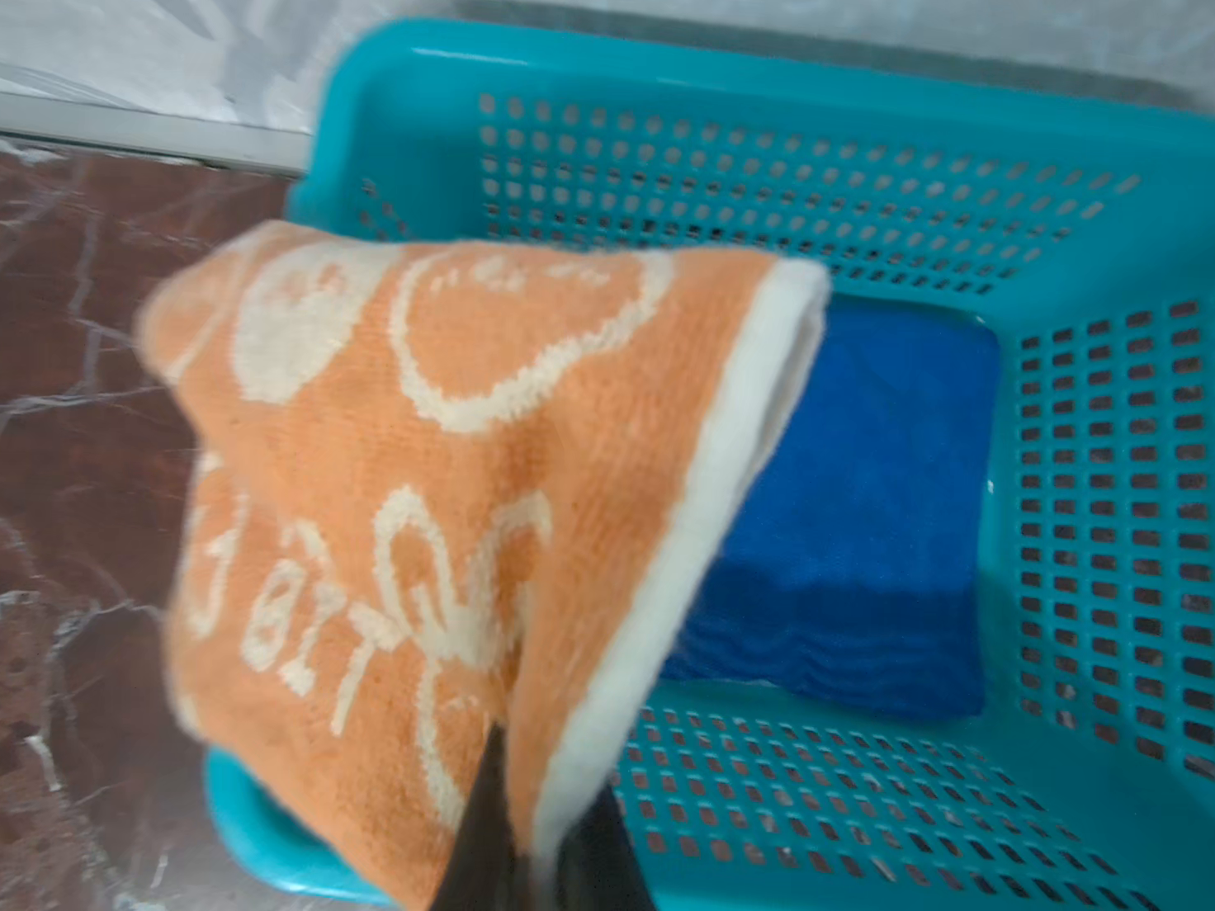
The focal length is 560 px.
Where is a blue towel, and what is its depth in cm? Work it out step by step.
Position in the image: (837, 606)
Opposite edges: (820, 699), (889, 303)
Size in the image = √((889 - 820)² + (699 - 303)²) = 402 px
Physical size ≈ 17.8 cm
Depth = focal length · physical size / size in the image = 560 · 17.8 / 402 = 24.8 cm
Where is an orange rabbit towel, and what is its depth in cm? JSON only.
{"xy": [490, 427], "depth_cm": 9.5}
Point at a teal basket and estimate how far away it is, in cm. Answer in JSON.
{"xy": [1134, 238], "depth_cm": 22.4}
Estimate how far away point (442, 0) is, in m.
0.230
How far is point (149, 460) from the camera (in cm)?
28.1
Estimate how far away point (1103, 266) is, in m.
0.237
